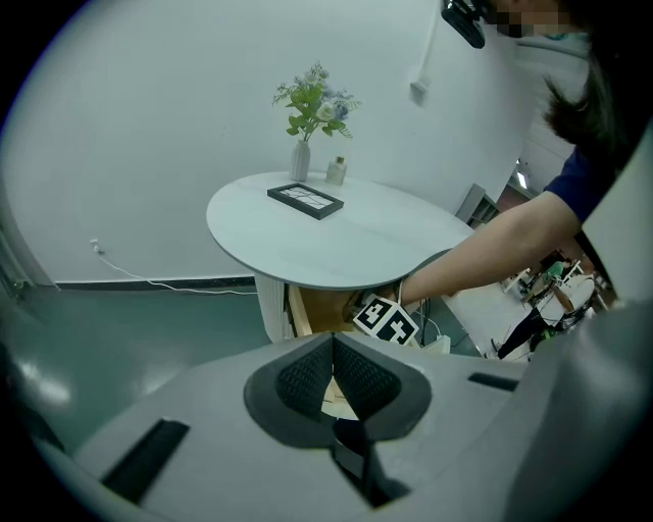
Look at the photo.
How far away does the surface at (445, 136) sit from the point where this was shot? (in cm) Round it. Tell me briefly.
The surface at (445, 136) sits about 63 cm away.
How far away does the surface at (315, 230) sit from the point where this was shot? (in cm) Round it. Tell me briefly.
The surface at (315, 230) sits about 27 cm away.
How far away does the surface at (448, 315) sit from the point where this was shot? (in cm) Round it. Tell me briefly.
The surface at (448, 315) sits about 114 cm away.
